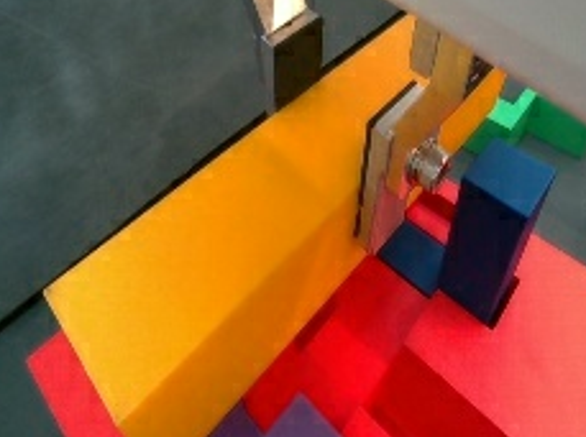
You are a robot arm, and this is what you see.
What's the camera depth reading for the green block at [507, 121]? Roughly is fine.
Along the camera's viewing axis, the green block at [507, 121] is 33 cm out.

